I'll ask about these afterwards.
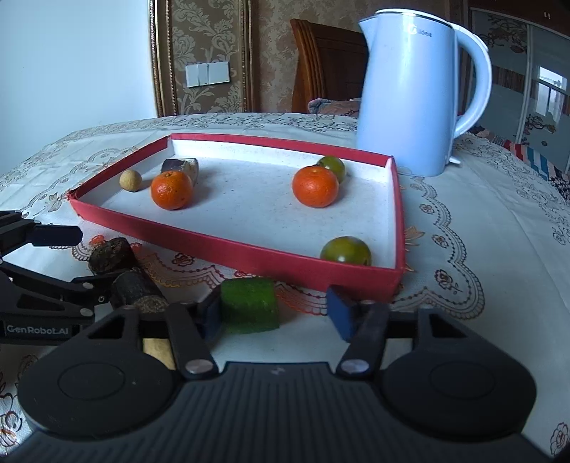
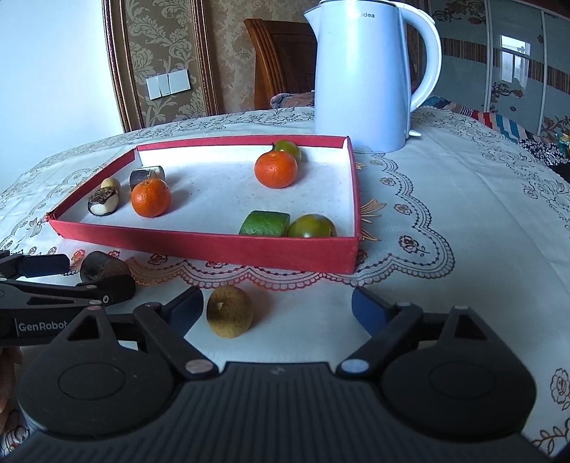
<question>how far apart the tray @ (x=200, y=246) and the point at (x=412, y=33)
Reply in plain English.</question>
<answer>The tray @ (x=200, y=246) and the point at (x=412, y=33) are 298.9 cm apart.</answer>
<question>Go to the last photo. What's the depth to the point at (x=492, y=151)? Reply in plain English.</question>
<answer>The point at (x=492, y=151) appears at a camera distance of 35.2 cm.</answer>
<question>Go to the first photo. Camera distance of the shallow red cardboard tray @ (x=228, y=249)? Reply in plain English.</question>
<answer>The distance between the lens and the shallow red cardboard tray @ (x=228, y=249) is 17.1 cm.</answer>
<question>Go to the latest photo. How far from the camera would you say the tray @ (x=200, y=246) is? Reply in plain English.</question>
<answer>The range from the camera to the tray @ (x=200, y=246) is 18.3 cm.</answer>
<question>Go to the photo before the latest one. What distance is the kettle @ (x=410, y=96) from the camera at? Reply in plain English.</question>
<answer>Measured from the camera, the kettle @ (x=410, y=96) is 28.5 cm away.</answer>
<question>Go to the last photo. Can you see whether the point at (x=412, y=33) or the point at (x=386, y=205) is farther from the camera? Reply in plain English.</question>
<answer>In terms of distance to the camera, between the point at (x=412, y=33) and the point at (x=386, y=205) the larger belongs to the point at (x=412, y=33).</answer>
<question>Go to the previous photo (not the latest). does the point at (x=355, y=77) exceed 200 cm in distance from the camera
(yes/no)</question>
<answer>No.</answer>
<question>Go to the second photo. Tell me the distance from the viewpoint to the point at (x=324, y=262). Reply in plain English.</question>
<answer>The camera sees the point at (x=324, y=262) at a depth of 17.0 cm.</answer>
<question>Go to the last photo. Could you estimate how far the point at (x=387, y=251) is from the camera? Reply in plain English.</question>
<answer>The range from the camera to the point at (x=387, y=251) is 18.7 cm.</answer>
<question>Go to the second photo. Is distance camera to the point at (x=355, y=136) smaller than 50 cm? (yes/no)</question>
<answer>Yes.</answer>
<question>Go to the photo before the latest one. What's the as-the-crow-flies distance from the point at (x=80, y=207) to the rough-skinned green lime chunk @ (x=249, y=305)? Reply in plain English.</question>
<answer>Taking depth into account, the point at (x=80, y=207) and the rough-skinned green lime chunk @ (x=249, y=305) are 22.0 cm apart.</answer>
